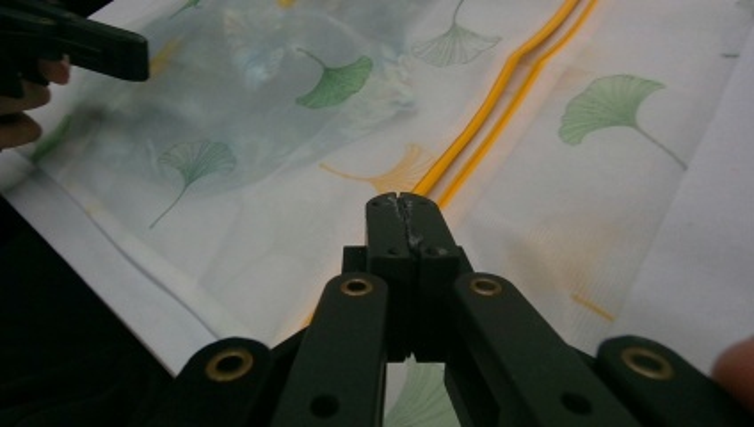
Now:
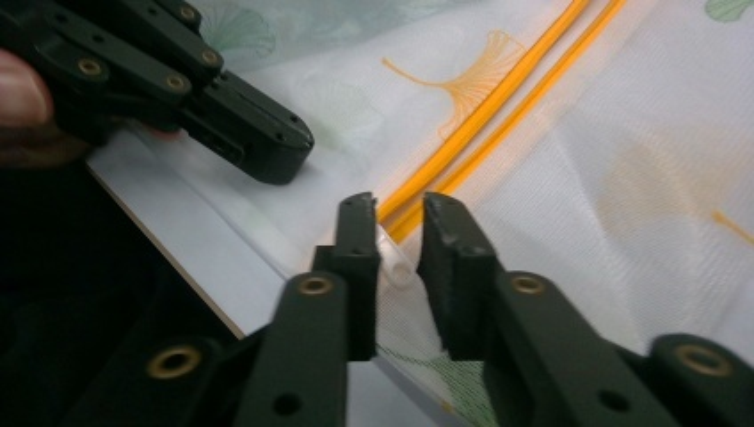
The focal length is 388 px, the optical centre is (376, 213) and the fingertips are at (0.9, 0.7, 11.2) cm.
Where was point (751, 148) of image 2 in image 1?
[603, 233]
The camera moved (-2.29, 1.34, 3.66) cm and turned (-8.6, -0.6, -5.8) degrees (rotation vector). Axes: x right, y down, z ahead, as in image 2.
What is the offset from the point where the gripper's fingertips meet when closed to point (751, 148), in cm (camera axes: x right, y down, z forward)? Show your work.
Match in image 1: (603, 233)
Lens distortion: small
With the camera's turn undone = (603, 233) rotated by (8.6, 0.6, 5.8) degrees = (608, 198)
Shift in x = 608 - 751 = -143 px
Pixels from centre = 608 - 376 = 232 px
Depth = (focal length * move right - pixels from centre * move ahead) / shift = (388 * (-2.29) - 232 * 3.66) / (-143) = (-888.52 - 849.12) / (-143) = -1737.64 / (-143) = 12.2 cm
Right of the camera = (x - centre x) * depth / focal length = (751 - 376) * 12.2 / 388 = 11.8 cm
Down from the camera = (y - centre y) * depth / focal length = (148 - 213) * 12.2 / 388 = -2.0 cm
From the fingertips = (right, down, depth) - fingertips = (11.8, -2.0, 12.2) - (0.9, 0.7, 11.2) = (10.9, -2.7, 1.0) cm
Between the fingers? no
